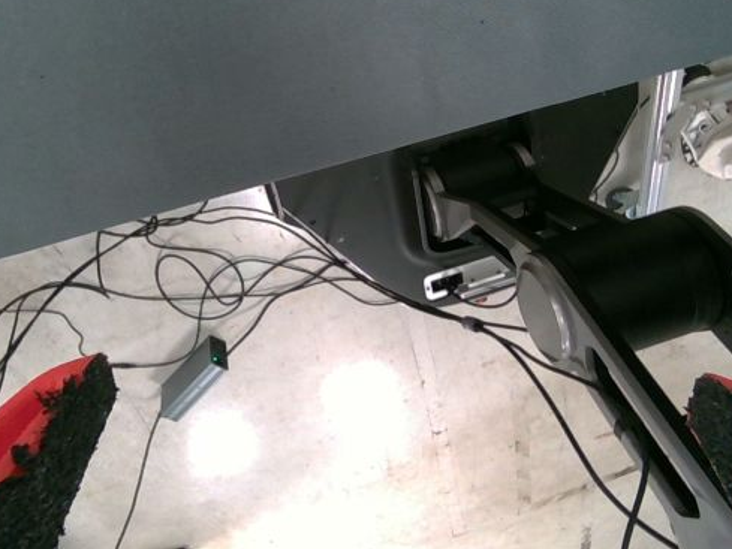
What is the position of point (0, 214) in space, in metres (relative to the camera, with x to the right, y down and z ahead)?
(-0.129, -0.021, 0.200)

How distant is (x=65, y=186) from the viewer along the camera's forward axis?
200mm

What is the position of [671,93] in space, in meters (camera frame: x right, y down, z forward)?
(0.606, -0.360, 1.148)

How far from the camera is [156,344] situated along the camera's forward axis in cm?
131.6

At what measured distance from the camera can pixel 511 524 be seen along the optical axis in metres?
2.244

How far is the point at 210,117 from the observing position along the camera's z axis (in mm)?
200

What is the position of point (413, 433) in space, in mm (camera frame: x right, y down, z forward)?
(142, 473, 1767)

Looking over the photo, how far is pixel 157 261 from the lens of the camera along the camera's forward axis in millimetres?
1187

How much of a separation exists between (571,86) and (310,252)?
106.4 centimetres

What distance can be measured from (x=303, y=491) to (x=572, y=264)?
4.865ft

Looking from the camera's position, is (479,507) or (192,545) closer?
(192,545)

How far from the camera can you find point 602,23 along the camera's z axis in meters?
0.221

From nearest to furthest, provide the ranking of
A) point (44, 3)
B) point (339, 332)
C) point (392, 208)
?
point (44, 3) → point (392, 208) → point (339, 332)

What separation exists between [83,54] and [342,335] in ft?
4.239

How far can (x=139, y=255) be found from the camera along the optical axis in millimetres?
1165

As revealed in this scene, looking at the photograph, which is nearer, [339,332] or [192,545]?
[339,332]

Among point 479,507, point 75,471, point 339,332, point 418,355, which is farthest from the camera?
point 479,507

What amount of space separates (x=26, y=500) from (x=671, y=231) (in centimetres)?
56.9

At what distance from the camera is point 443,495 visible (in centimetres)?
201.6

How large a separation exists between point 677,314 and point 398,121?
0.406 meters

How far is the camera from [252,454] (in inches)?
64.31

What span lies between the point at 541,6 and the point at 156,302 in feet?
3.841

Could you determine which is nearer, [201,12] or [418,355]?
[201,12]
